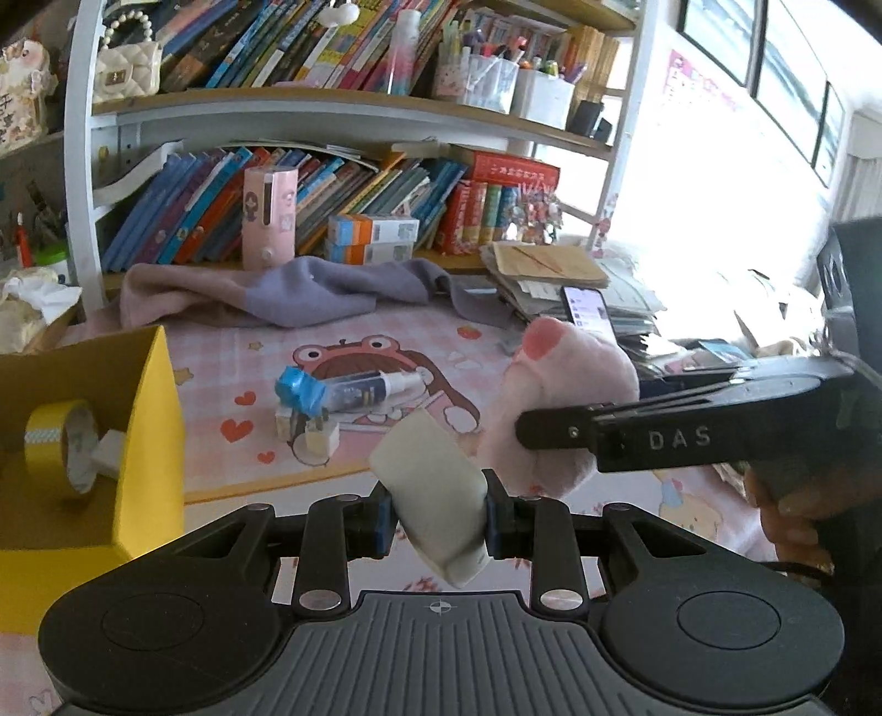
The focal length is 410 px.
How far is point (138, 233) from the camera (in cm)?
49.6
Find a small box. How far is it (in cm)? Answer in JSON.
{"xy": [347, 229], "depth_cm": 59.3}
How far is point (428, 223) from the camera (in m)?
0.714
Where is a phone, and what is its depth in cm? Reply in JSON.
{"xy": [586, 307], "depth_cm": 57.6}
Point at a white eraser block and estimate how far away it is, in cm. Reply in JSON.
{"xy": [436, 488], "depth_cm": 11.9}
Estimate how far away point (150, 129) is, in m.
0.528
